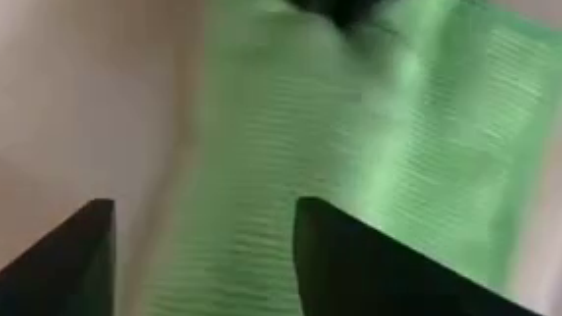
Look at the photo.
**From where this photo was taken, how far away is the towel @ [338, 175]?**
18 cm.

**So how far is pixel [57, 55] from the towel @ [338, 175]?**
8 cm.

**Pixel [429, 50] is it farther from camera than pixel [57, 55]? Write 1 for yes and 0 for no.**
1

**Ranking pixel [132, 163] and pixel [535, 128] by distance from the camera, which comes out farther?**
Pixel [535, 128].

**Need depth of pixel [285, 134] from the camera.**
17 cm.

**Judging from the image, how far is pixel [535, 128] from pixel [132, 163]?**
13 cm.

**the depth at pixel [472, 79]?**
21 cm.

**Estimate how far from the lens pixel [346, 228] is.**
9 cm.

